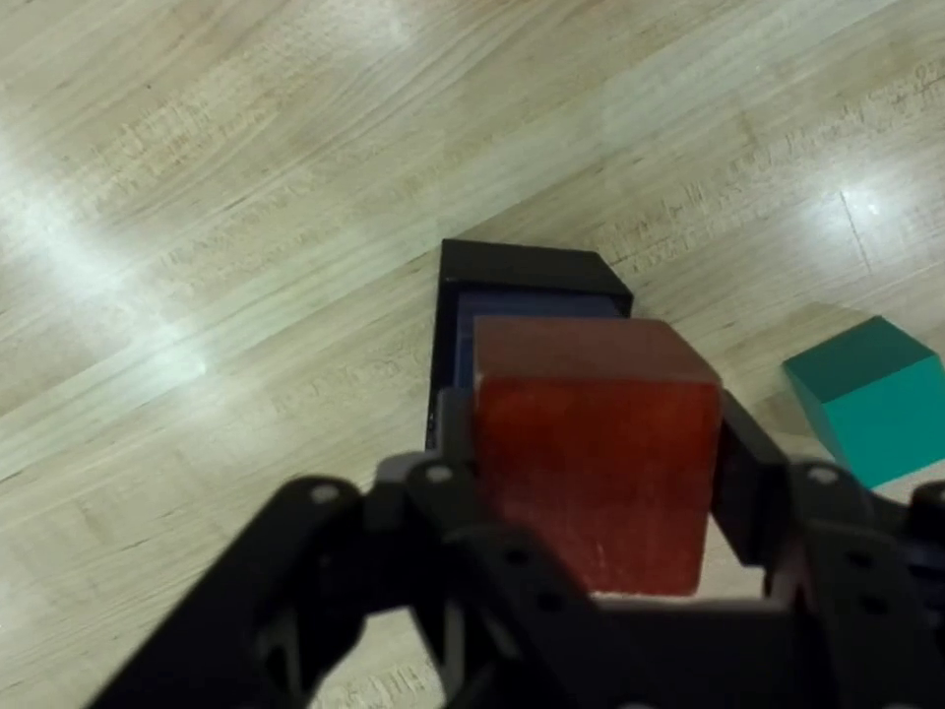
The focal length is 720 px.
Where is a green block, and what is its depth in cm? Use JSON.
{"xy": [897, 419], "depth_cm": 27.8}
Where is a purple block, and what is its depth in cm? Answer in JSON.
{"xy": [535, 302], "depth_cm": 23.8}
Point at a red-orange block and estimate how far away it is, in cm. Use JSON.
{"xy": [598, 483], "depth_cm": 14.8}
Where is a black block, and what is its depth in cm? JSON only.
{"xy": [531, 263], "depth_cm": 27.5}
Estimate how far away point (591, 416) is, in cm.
14.4
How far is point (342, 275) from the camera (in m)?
0.313
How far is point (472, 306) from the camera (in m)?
0.238
